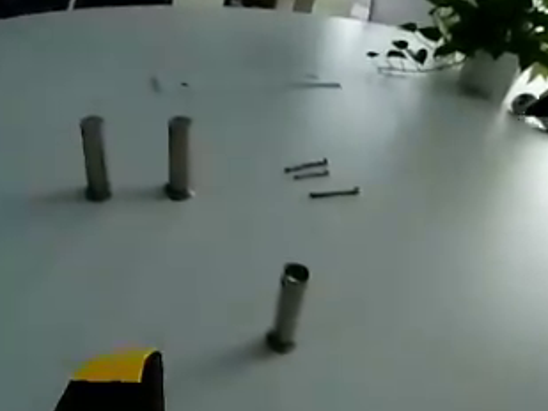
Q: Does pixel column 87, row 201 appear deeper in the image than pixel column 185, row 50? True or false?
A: false
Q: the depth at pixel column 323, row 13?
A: 2.979 metres
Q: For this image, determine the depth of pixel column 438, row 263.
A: 0.290 metres
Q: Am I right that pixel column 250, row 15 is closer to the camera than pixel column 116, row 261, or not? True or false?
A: false
